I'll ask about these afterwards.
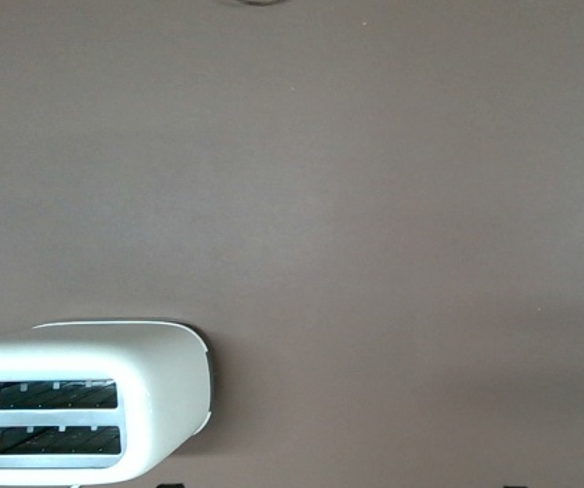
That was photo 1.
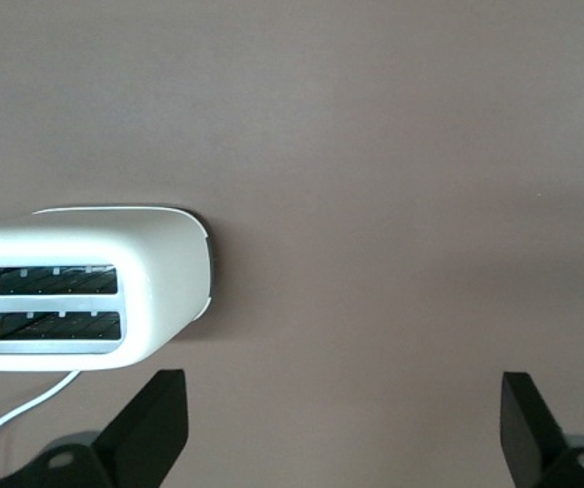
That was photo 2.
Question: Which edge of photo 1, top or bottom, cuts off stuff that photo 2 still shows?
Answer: bottom

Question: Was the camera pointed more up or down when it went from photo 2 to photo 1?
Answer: up

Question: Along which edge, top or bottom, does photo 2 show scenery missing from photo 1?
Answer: bottom

